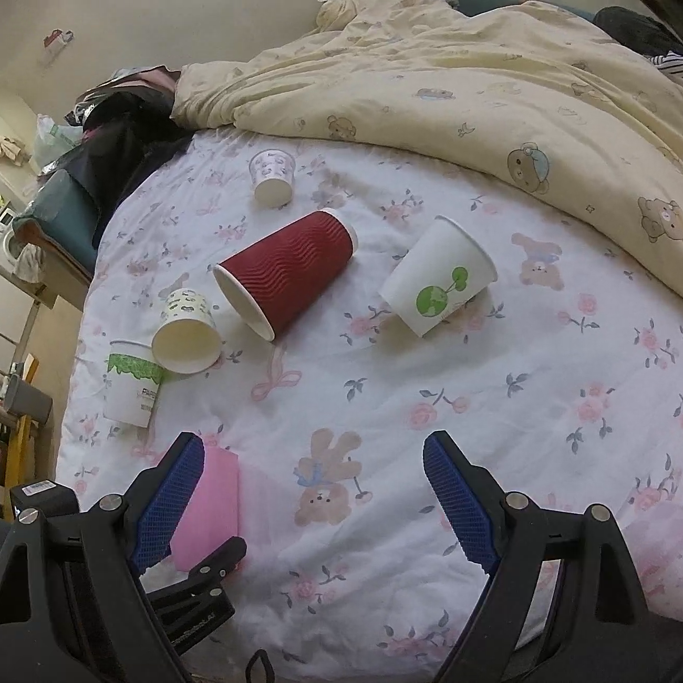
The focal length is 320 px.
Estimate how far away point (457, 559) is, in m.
0.165
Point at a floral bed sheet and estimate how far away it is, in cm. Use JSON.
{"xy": [578, 380], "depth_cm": 18.3}
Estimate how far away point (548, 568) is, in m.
0.138
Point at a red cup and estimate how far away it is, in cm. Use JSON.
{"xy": [272, 280], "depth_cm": 26.5}
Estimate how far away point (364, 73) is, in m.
0.402
